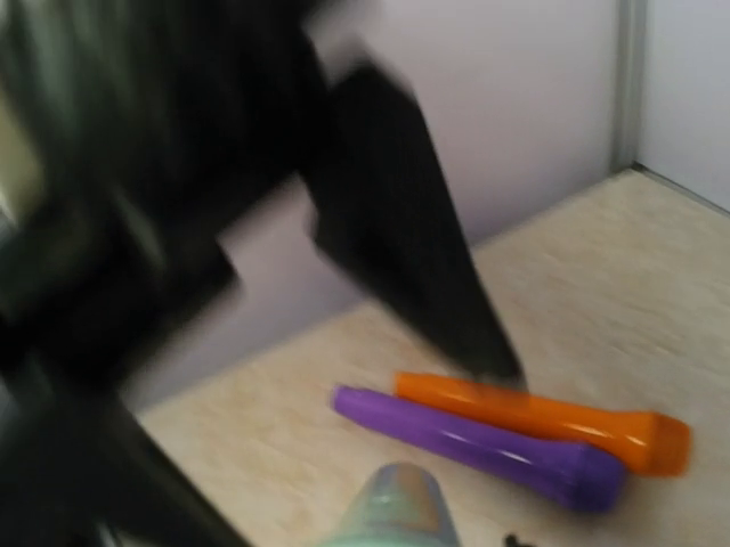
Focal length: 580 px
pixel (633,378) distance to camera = 463 mm.
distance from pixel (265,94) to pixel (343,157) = 25 mm.
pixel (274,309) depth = 592 mm.
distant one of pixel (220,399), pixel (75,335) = Pixel (220,399).
